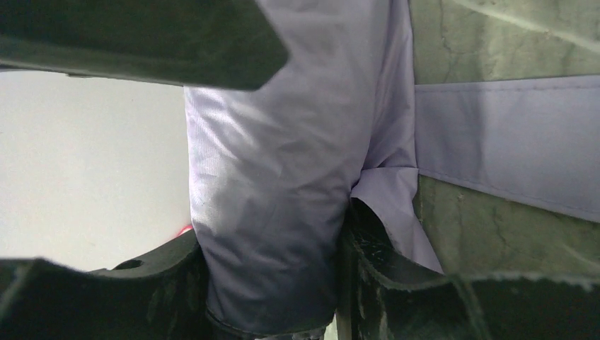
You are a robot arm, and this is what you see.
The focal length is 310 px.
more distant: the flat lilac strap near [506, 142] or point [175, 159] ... point [175, 159]
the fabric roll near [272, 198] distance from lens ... 88 mm
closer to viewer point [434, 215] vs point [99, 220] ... point [434, 215]
